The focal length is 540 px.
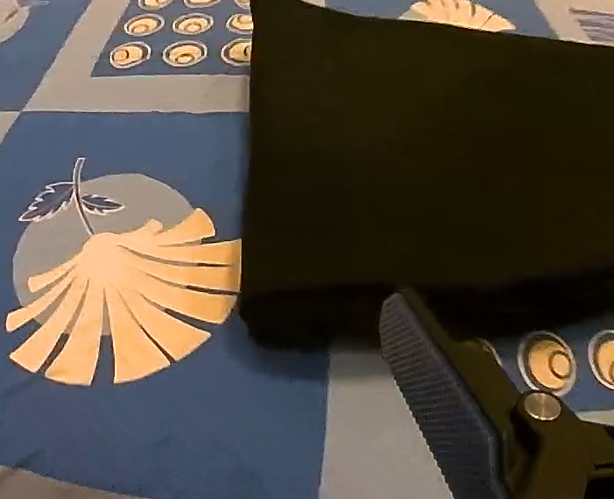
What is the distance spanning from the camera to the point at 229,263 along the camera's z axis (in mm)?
275

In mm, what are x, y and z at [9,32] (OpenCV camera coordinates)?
(-270, -195, 407)

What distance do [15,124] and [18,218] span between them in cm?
9.5

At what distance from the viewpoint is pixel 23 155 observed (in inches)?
12.34

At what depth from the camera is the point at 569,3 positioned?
0.484m

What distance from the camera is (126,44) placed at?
1.295 ft

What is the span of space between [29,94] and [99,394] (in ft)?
0.829

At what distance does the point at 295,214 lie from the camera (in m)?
0.240

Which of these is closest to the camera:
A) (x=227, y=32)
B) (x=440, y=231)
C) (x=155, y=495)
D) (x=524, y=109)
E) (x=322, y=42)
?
(x=155, y=495)

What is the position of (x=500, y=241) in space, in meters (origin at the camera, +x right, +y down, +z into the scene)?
(0.090, -0.001, 0.239)

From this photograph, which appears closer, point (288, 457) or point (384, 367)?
point (288, 457)

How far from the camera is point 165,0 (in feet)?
1.455

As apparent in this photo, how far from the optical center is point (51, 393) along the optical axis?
0.730 ft

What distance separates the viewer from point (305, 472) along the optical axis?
0.706ft

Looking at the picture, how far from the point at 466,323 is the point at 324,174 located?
0.097 meters

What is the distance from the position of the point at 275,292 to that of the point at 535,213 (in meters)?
0.133

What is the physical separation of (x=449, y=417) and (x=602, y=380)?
0.680ft

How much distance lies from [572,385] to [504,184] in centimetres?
10.8

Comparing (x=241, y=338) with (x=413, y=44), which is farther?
(x=413, y=44)

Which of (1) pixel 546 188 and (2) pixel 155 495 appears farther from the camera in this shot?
(1) pixel 546 188

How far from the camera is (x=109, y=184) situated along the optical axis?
302 millimetres

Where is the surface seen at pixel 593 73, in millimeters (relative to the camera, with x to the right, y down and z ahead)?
(194, -102, 304)

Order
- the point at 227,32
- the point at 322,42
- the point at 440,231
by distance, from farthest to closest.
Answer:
the point at 227,32 → the point at 322,42 → the point at 440,231
